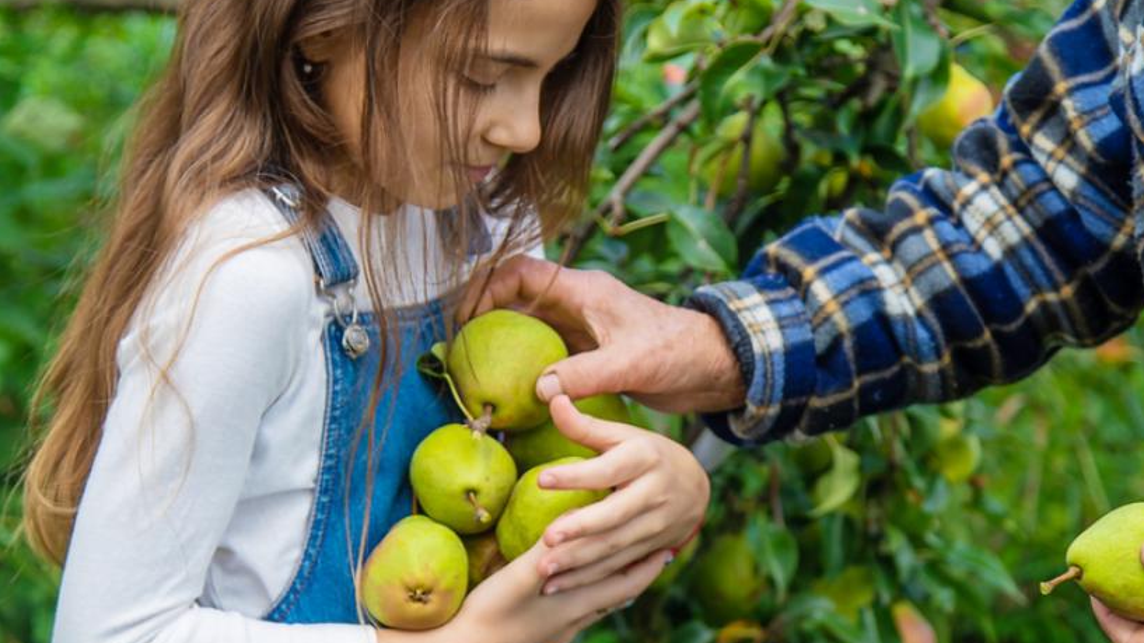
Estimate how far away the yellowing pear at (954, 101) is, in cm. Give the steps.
Edge pixels: (975, 76), (933, 144)
Real size ~ 9.2 cm
Size in pixels = sqrt((975 - 933)**2 + (144 - 76)**2) = 80 px
Focal length ~ 1640 px
Depth = focal length * real size / size in pixels = 1640 * 9.2 / 80 = 188.6 cm
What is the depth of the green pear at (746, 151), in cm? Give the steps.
Edge pixels: (753, 108), (753, 195)
Real size ~ 9.8 cm
Size in pixels = 195 - 108 = 87 px
Depth = focal length * real size / size in pixels = 1640 * 9.8 / 87 = 184.7 cm
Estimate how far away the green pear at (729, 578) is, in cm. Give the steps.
Edge pixels: (712, 541), (744, 617)
Real size ~ 9.4 cm
Size in pixels = sqrt((744 - 712)**2 + (617 - 541)**2) = 82 px
Depth = focal length * real size / size in pixels = 1640 * 9.4 / 82 = 188.0 cm
